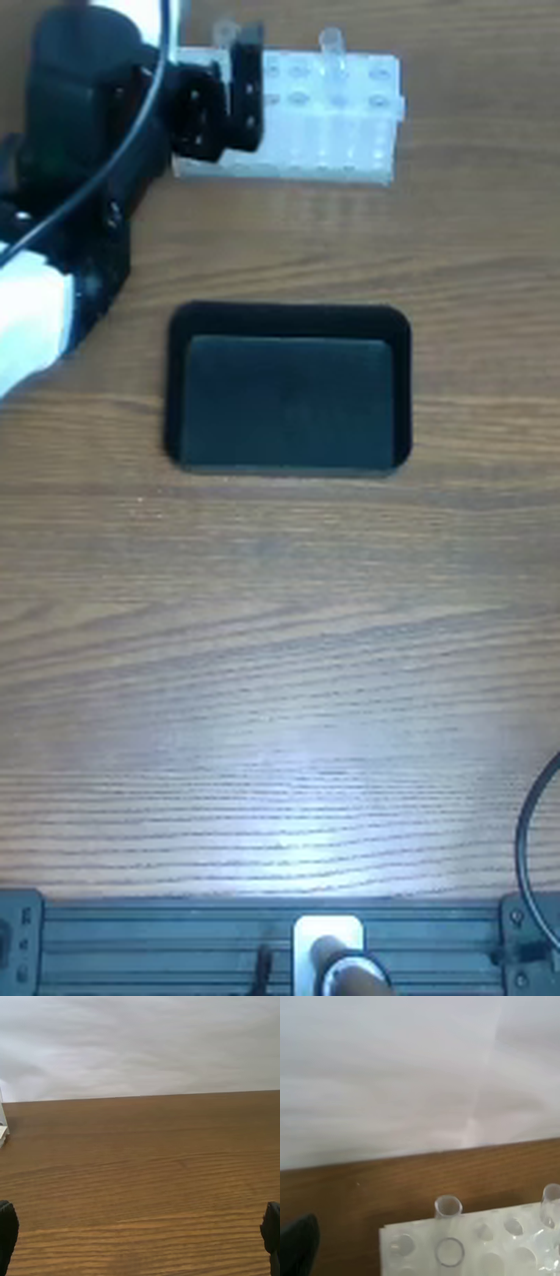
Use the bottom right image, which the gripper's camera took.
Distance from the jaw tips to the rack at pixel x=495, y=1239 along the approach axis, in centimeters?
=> approximately 6.5 centimeters
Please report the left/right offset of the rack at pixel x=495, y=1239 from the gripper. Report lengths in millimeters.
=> 38 millimeters right
